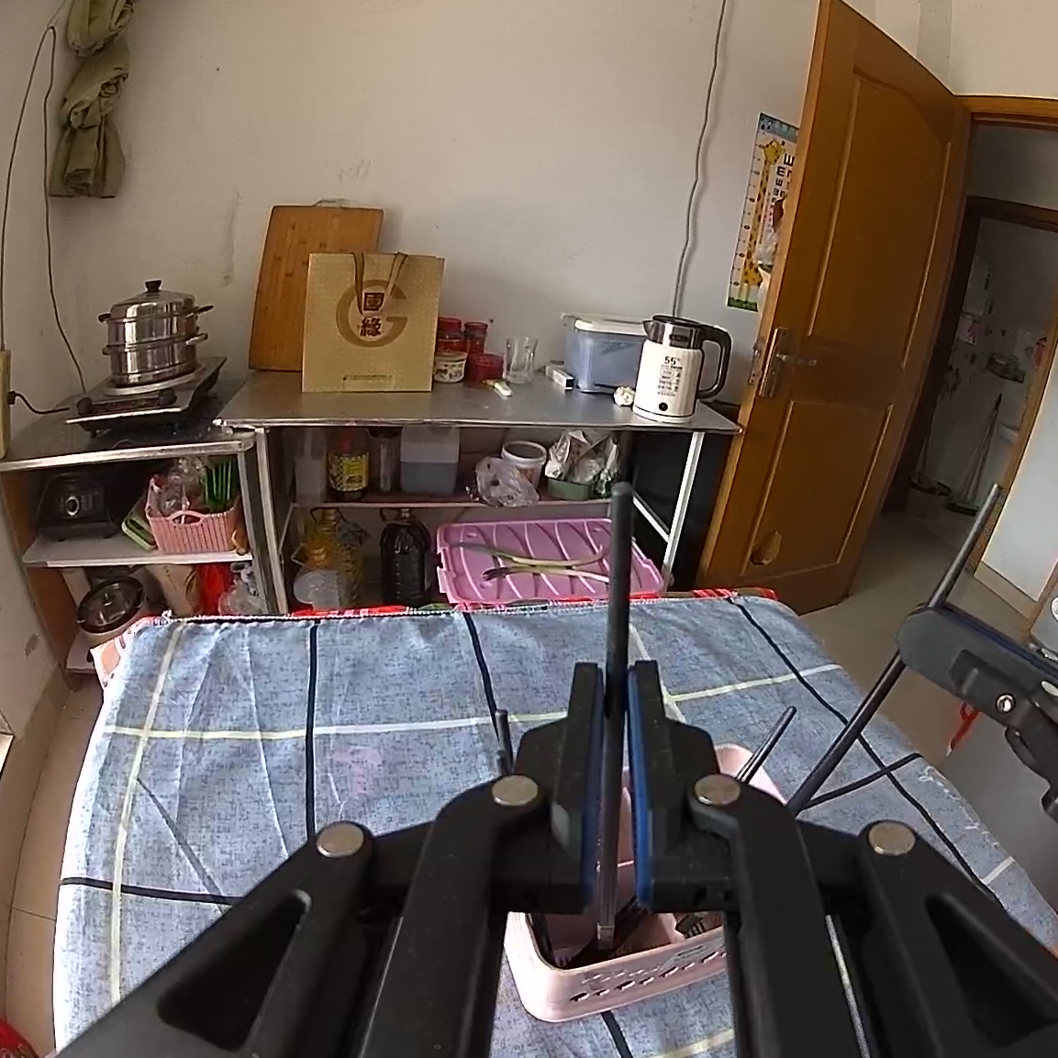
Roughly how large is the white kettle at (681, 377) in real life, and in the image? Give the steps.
Physical span ≈ 23.5 cm
Edges: (675, 420), (691, 320)
Span in pixels = √((691 - 675)² + (420 - 320)²) = 101 px
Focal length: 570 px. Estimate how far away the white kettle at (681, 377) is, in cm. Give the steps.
Depth = focal length × physical span / span in pixels = 570 × 23.5 / 101 = 132.6 cm
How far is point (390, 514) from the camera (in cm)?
152.1
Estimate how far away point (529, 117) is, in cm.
119.9
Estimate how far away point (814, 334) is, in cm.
134.1
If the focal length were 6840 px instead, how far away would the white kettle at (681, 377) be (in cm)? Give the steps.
Depth = focal length × physical span / span in pixels = 6840 × 23.5 / 101 = 1591.5 cm
